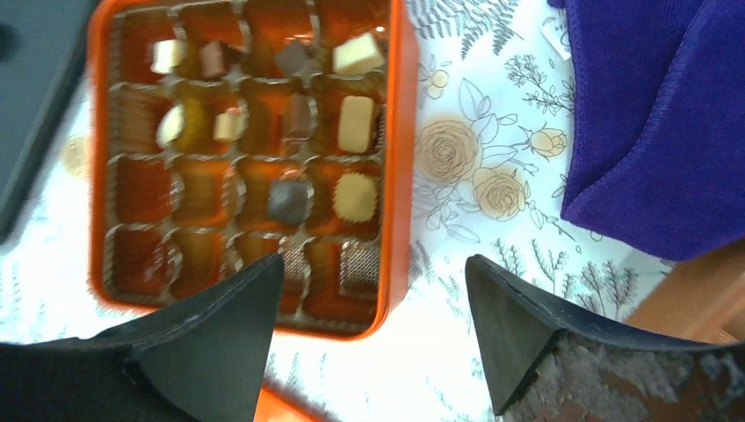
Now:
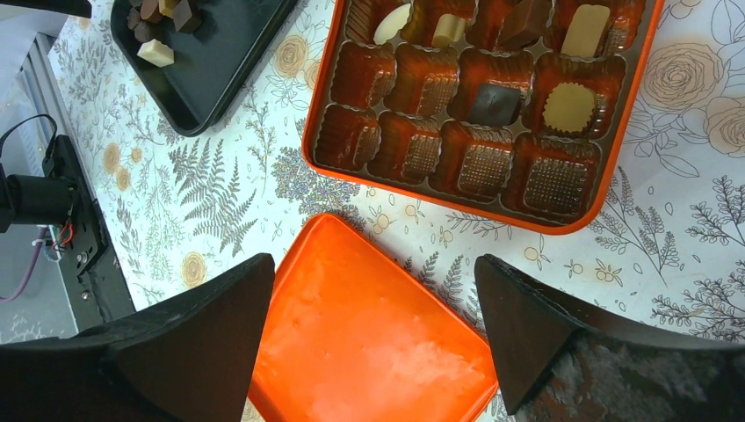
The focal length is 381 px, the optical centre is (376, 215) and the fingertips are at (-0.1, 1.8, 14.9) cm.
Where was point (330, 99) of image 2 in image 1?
[115, 221]
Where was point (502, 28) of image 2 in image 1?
[285, 120]
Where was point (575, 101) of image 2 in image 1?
[358, 191]
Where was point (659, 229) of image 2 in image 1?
[460, 296]
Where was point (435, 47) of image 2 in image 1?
[215, 152]
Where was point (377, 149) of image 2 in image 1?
[179, 267]
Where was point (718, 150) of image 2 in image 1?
[489, 216]
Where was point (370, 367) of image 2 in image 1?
out of view
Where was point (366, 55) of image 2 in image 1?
[151, 163]
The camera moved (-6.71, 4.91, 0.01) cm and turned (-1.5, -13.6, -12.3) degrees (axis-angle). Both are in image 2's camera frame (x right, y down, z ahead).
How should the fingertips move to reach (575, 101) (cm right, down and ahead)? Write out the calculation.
Same point in image 1: (358, 191)
Lens distortion: small
With the camera's turn undone = (358, 191) rotated by (1.5, 13.6, 12.3) degrees = (455, 187)
Shift in x = 455 - 575 = -120 px
Pixels from centre = 455 - 376 = 79 px
Depth = (focal length × move right - pixels from centre × move ahead) / shift = (381 × (-6.71) - 79 × 0.01) / (-120) = (-2556.51 - 0.79) / (-120) = -2557.3 / (-120) = 21.3 cm
Right of the camera = (x - centre x) × depth / focal length = (575 - 376) × 21.3 / 381 = 11.1 cm
Down from the camera = (y - centre y) × depth / focal length = (101 - 215) × 21.3 / 381 = -6.4 cm
Offset = (right, down, depth) - fingertips = (11.1, -6.4, 21.3) - (-0.1, 1.8, 14.9) = (11.2, -8.2, 6.4) cm
Is that point where the fingertips would close? no
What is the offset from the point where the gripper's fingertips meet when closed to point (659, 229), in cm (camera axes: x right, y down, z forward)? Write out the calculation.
Same point in image 1: (460, 296)
Lens distortion: small
With the camera's turn undone = (460, 296) rotated by (1.5, 13.6, 12.3) degrees = (540, 319)
Shift in x = 540 - 659 = -119 px
Pixels from centre = 540 - 376 = 164 px
Depth = (focal length × move right - pixels from centre × move ahead) / shift = (381 × (-6.71) - 164 × 0.01) / (-119) = (-2556.51 - 1.64) / (-119) = -2558.15 / (-119) = 21.5 cm
Right of the camera ≈ 16.2 cm
Down from the camera ≈ 0.8 cm
Offset = (right, down, depth) - fingertips = (16.2, 0.8, 21.5) - (-0.1, 1.8, 14.9) = (16.3, -1.0, 6.6) cm
Is that point where the fingertips would close? no
